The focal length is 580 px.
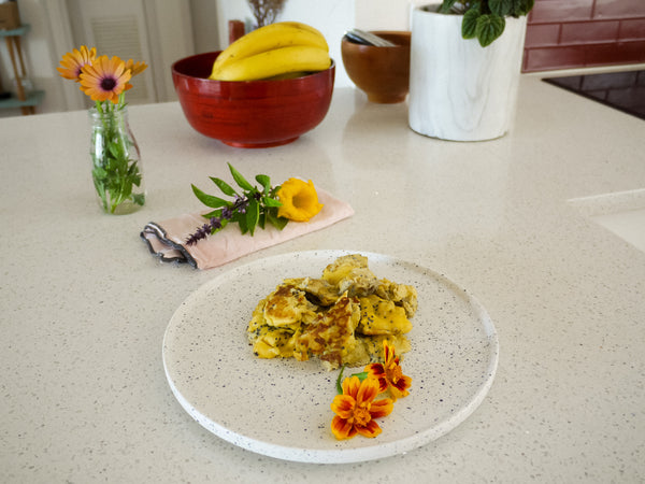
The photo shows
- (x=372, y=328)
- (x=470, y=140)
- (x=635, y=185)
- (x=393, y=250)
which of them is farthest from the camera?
(x=470, y=140)

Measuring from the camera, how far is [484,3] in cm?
103

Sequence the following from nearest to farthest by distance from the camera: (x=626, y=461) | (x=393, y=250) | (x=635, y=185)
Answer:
(x=626, y=461), (x=393, y=250), (x=635, y=185)

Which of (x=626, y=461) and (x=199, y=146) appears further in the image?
(x=199, y=146)

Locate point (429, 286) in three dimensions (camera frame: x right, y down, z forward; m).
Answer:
(0.12, 0.05, 0.65)

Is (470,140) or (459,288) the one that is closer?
(459,288)

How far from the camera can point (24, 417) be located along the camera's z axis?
0.51 metres

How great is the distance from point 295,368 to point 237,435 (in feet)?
0.32

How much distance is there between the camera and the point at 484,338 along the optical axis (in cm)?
57

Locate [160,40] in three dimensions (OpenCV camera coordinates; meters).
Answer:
(-0.97, -1.20, 3.47)

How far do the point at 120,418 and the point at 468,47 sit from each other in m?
0.86

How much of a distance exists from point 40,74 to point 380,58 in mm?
2743

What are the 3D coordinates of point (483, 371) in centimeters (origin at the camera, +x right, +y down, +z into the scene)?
(14, 12, 52)

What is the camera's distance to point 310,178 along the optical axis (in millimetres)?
1001

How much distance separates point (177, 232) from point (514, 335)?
443 millimetres

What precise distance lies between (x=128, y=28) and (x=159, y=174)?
2824 millimetres

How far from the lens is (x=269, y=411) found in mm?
486

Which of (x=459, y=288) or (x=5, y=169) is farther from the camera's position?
(x=5, y=169)

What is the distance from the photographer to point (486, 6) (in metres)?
1.04

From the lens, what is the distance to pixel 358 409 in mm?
463

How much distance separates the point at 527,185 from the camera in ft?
3.10

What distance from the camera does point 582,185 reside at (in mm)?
932

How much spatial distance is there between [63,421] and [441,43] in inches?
34.8
